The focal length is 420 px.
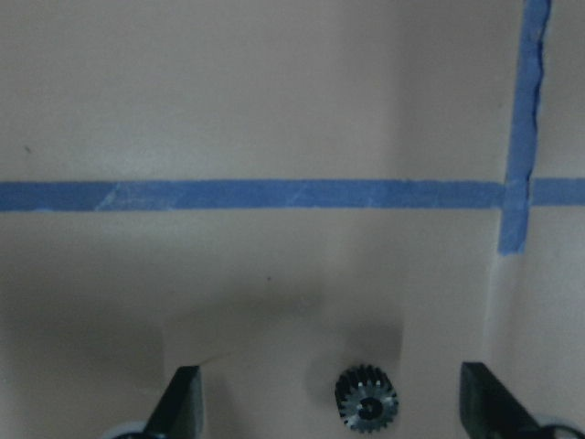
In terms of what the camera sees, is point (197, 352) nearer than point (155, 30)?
No

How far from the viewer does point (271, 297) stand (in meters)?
0.152

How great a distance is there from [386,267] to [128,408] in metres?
0.109

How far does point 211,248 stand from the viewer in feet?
0.481

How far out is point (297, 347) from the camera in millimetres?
156

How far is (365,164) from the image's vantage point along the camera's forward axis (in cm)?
14.3

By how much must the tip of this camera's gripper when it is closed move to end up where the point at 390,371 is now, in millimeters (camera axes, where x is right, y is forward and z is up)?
(24, 1, 0)

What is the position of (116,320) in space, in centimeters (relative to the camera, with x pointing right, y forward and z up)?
(-6.3, 15.0, -3.5)

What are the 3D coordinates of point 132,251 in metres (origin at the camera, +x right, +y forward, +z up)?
(-0.056, 0.145, -0.011)

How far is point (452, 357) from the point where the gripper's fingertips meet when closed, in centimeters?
4.8

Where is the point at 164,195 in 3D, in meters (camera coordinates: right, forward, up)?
(-0.043, 0.142, 0.009)

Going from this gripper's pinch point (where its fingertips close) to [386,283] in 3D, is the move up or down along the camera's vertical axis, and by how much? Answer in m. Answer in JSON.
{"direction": "up", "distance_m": 0.035}

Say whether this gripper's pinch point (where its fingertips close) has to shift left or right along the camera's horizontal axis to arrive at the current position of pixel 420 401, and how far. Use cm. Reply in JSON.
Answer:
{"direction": "right", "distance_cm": 3.6}

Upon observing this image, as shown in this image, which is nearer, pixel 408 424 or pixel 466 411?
pixel 466 411

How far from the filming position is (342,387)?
0.514 ft

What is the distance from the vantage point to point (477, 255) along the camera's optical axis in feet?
0.501

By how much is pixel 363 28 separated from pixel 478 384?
11.6 centimetres

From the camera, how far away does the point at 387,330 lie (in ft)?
0.515

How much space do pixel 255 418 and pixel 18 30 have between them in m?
0.154

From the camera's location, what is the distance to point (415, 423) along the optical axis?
16.6 cm

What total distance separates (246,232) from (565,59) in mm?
121

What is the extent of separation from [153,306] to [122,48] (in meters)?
0.086

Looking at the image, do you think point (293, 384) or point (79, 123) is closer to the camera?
point (79, 123)

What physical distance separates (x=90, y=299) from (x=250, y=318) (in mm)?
56

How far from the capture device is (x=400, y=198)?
0.147 meters
